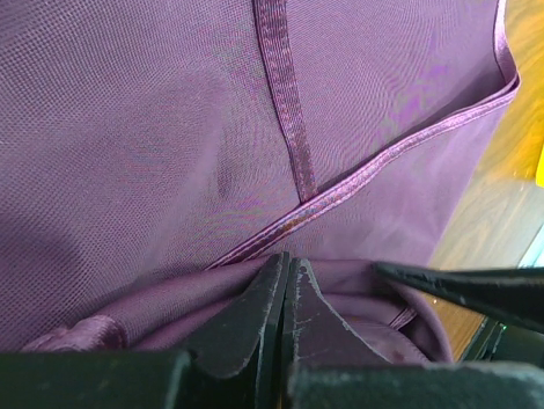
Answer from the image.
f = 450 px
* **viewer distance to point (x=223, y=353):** 73 millimetres
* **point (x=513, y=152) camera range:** 373 millimetres
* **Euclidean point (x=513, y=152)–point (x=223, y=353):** 377 millimetres
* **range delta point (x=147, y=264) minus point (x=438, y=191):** -130 millimetres
